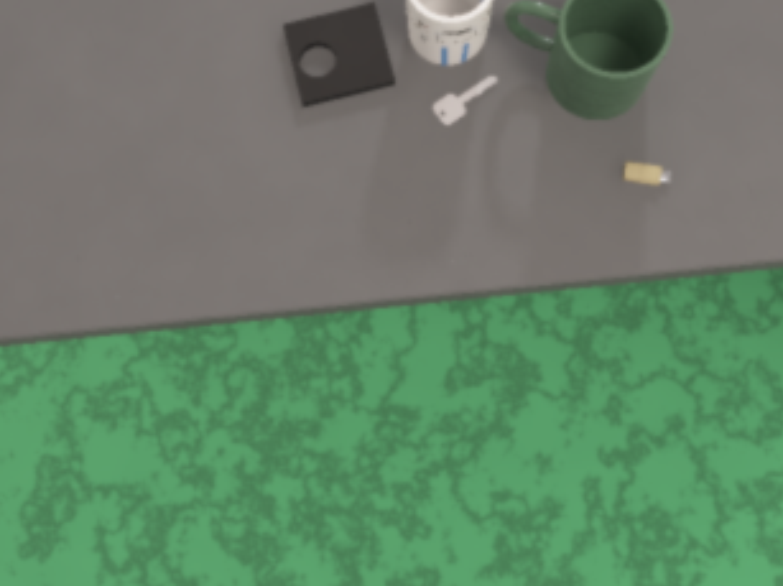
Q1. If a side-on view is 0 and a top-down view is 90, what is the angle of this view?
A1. 79 deg

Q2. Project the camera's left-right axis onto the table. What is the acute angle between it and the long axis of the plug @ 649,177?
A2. 10 deg

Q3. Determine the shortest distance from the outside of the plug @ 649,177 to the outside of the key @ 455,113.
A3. 114 mm

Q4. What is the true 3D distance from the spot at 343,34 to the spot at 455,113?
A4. 107 mm

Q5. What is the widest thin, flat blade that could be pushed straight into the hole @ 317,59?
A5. 29 mm

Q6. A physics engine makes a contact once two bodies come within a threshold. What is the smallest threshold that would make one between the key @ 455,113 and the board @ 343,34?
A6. 34 mm

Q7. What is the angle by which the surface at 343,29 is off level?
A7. 0 deg

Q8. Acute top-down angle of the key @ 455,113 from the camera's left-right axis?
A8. 35 deg

